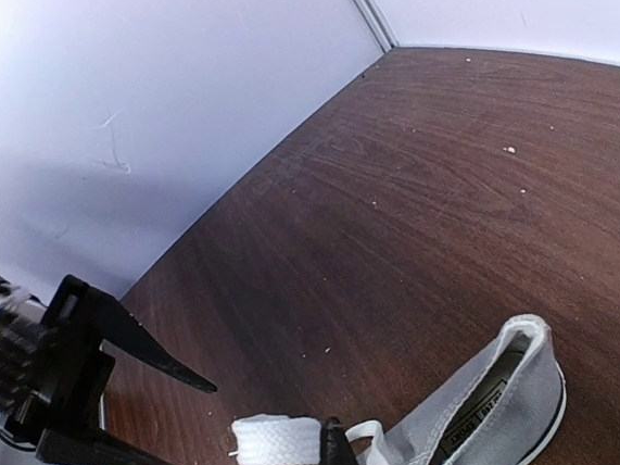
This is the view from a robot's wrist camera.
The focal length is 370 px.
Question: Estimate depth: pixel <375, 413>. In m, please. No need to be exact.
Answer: Roughly 0.22m

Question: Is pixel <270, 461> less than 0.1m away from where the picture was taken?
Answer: Yes

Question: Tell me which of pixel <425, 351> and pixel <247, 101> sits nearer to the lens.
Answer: Pixel <425, 351>

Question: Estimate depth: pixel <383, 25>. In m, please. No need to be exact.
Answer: Roughly 0.61m

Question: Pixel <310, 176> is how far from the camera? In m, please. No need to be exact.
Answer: Roughly 0.46m

